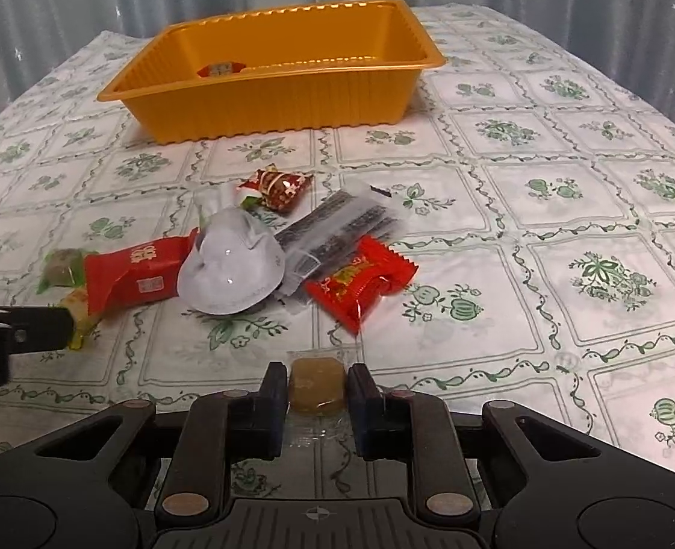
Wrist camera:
The white wrapper at (230, 271) is how far from the camera? No need to be exact. Answer in a sentence. Looking through the camera, the white wrapper at (230, 271) is about 0.20 metres away.
In this picture, how far from the camera is the dark red packet at (278, 187)? No need to be exact. Answer in a sentence. The distance from the camera to the dark red packet at (278, 187) comes out to 0.27 metres.
Calculate the distance from the floral tablecloth at (588, 211) to the orange tray at (293, 102). No need to be exact. Answer in a sentence. The distance separating the floral tablecloth at (588, 211) and the orange tray at (293, 102) is roughly 0.23 metres.
